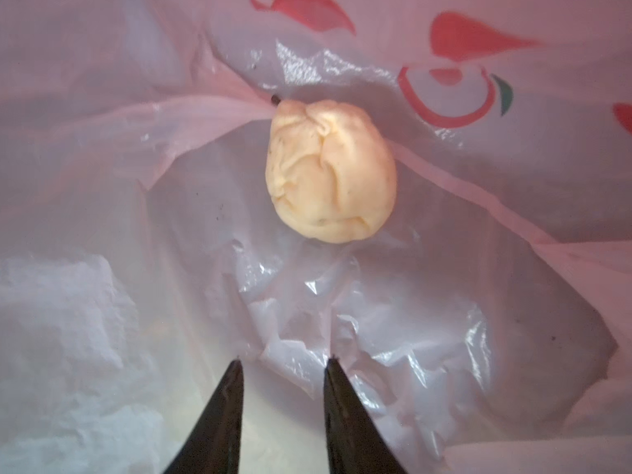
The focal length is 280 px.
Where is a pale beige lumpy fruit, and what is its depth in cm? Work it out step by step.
Position in the image: (331, 167)
Edge pixels: (266, 165), (396, 178)
Apparent size = √((396 − 266)² + (178 − 165)²) = 131 px
Actual size ≈ 6.4 cm
Depth = focal length × actual size / apparent size = 280 × 6.4 / 131 = 13.7 cm
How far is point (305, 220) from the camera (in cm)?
13.4
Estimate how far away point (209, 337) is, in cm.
18.4
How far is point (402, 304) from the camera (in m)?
0.166
